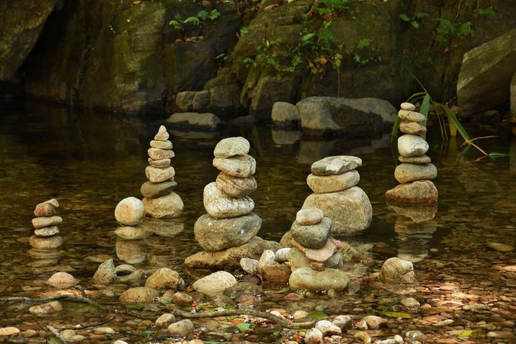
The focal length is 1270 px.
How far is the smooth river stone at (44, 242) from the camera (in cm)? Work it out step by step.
Edges: (29, 242), (63, 242)
Physical size ≈ 34.2 cm
Size in the image = 63 - 29 = 34 px
Depth = focal length * physical size / size in the image = 1270 * 34.2 / 34 = 1277.5 cm
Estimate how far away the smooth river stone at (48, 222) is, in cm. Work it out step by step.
Edges: (31, 224), (62, 218)
Physical size ≈ 31.0 cm
Size in the image = sqrt((62 - 31)^2 + (224 - 218)^2) = 32 px
Depth = focal length * physical size / size in the image = 1270 * 31.0 / 32 = 1230.3 cm
